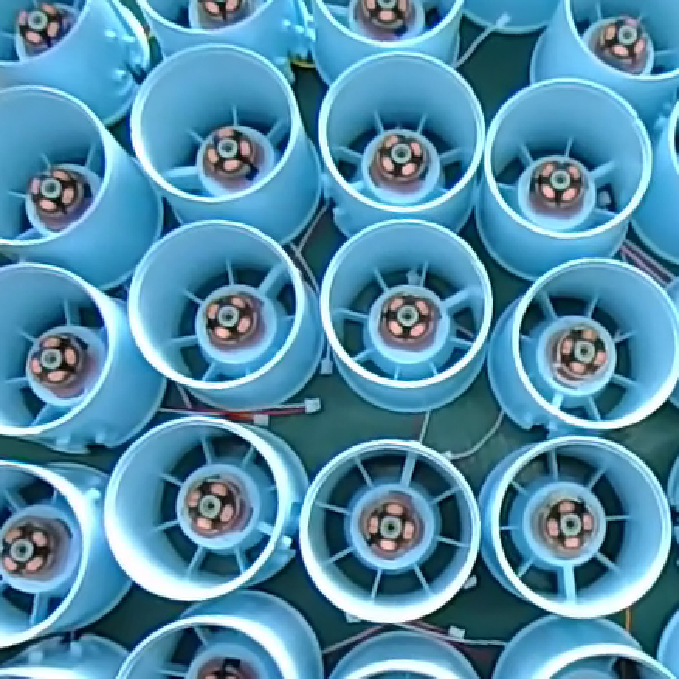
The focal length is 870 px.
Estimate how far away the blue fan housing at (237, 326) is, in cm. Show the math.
Edges: (126, 314), (318, 314)
True size ~ 6.2 cm
Apparent size = 318 - 126 = 192 px
Depth = focal length * true size / apparent size = 870 * 6.2 / 192 = 28.1 cm
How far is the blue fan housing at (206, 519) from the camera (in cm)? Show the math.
Edges: (103, 499), (303, 499)
True size ~ 6.2 cm
Apparent size = 303 - 103 = 200 px
Depth = focal length * true size / apparent size = 870 * 6.2 / 200 = 27.0 cm
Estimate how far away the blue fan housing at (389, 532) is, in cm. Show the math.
Edges: (389, 439), (389, 624)
True size ~ 5.8 cm
Apparent size = 624 - 439 = 185 px
Depth = focal length * true size / apparent size = 870 * 5.8 / 185 = 27.3 cm
